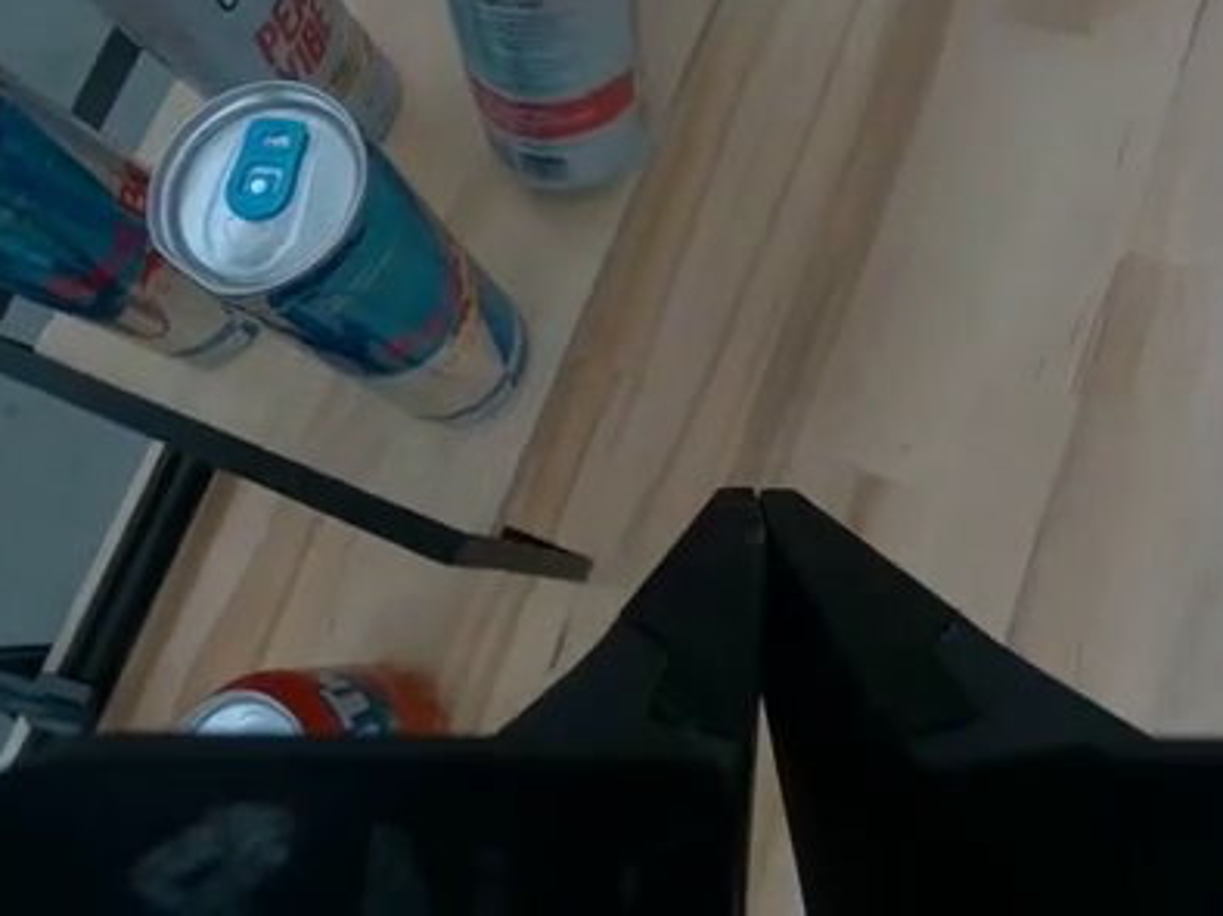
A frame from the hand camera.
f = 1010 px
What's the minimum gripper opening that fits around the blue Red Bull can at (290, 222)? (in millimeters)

~44 mm

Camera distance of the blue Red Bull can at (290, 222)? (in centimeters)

~21.9 cm

